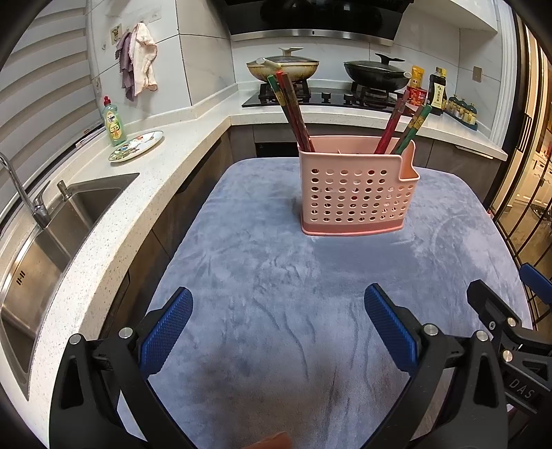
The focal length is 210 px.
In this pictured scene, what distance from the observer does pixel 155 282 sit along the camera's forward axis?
36.7 centimetres

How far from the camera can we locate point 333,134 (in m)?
0.688

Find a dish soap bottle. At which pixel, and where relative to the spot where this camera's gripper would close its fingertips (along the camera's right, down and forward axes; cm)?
(113, 122), offset (-65.1, -44.0, 45.3)

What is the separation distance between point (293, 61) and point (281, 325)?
0.870m

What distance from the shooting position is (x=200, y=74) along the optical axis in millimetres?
662

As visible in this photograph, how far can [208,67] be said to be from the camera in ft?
2.341

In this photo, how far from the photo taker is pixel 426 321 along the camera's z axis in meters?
0.211

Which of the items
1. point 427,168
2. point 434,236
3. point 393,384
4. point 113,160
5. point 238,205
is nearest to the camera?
point 393,384

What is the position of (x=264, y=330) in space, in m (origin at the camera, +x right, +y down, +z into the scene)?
(-0.015, 0.131, 0.239)

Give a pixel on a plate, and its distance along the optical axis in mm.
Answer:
(136,146), 546 mm

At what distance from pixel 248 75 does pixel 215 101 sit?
0.409 m

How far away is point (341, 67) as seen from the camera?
92.5 cm

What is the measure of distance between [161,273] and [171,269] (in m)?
0.112

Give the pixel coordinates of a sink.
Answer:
[45,249]

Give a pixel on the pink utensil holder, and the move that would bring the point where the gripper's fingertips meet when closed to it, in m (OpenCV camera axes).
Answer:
(357, 186), offset (0.110, -0.086, 0.141)

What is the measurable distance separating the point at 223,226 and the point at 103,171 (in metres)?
0.485

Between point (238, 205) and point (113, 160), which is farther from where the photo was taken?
point (113, 160)

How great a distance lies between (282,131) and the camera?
70.9 centimetres

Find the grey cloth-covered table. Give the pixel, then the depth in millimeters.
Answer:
[262, 269], 303 millimeters

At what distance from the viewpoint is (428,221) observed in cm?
33.4

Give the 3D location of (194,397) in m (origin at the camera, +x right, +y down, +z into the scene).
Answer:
(-0.098, 0.205, 0.174)

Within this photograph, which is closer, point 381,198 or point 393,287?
point 393,287
